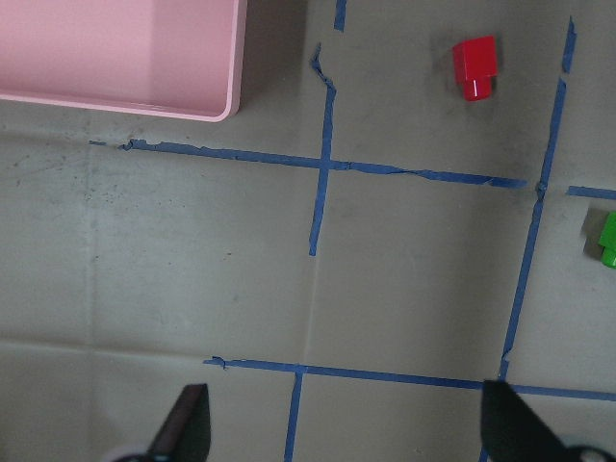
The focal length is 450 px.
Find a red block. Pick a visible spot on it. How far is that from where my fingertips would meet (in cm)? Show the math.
Where the fingertips would meet: pixel (343, 395), depth ≈ 16.0 cm
Red block: pixel (474, 55), depth ≈ 42.7 cm
Ahead = object depth - fingertip depth = 42.7 - 16.0 = 26.7 cm
Right of the fingertips ≈ 14.3 cm
Down from the fingertips ≈ -22.6 cm
Straight-line distance = √(ahead² + right² + down²) = √(26.7² + 14.3² + (-22.6)²) = 37.8 cm
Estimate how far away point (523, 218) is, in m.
0.490
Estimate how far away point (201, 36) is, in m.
0.448
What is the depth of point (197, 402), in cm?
13.1
